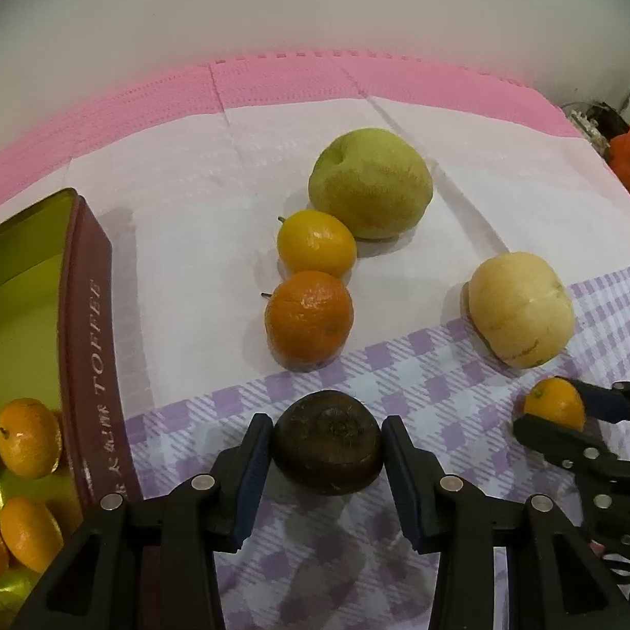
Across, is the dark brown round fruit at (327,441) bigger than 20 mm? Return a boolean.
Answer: true
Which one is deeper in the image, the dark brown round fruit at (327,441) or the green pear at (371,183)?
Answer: the green pear
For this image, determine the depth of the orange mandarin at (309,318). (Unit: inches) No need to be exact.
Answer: 5 in
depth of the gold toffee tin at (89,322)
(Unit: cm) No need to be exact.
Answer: 12 cm
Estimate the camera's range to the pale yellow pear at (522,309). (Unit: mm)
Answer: 132 mm
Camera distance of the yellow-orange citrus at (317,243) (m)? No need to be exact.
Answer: 0.14 m
